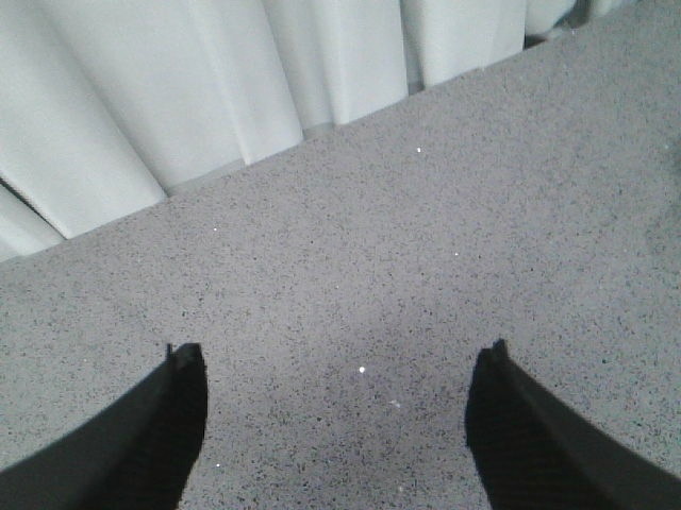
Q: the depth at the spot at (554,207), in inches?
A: Approx. 19.9 inches.
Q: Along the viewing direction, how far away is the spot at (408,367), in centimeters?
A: Approx. 43.1 centimeters.
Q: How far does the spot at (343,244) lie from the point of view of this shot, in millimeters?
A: Approx. 498 millimeters.
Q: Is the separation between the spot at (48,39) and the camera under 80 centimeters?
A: Yes.
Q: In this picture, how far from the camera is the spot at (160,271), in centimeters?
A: Approx. 49.6 centimeters.
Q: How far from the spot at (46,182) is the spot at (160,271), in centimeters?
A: Approx. 12.2 centimeters.
